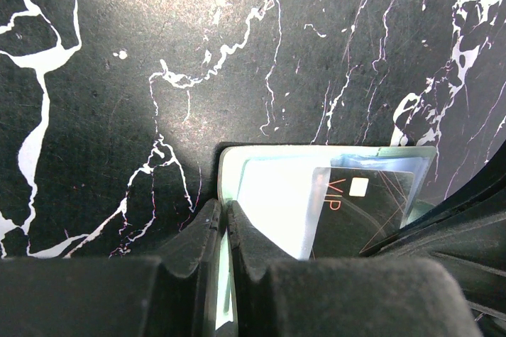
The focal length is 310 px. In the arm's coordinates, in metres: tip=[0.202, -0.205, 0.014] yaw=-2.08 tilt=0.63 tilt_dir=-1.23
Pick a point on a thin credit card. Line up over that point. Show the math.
Thin credit card: pixel (363, 214)
Where the gripper would land: (220, 203)
Error right in the picture: about 0.088 m
Error up in the picture: about -0.022 m
Picture right, in the arm's axes = (cos(yaw), sin(yaw)) = (cos(-2.08), sin(-2.08)) = (-0.487, -0.873)
Picture up, in the arm's axes = (-sin(yaw), cos(yaw)) = (0.873, -0.487)
Move = error right * picture right + error up * picture up = 0.088 * (-0.487, -0.873) + (-0.022) * (0.873, -0.487) = (-0.062, -0.066) m
Goal = tip + move = (0.202, -0.205) + (-0.062, -0.066) = (0.140, -0.271) m
Length of the move = sqrt((-0.062)^2 + (-0.066)^2) = 0.091 m
Already lined up (within 0.02 m)? 0.091 >= 0.02, so no
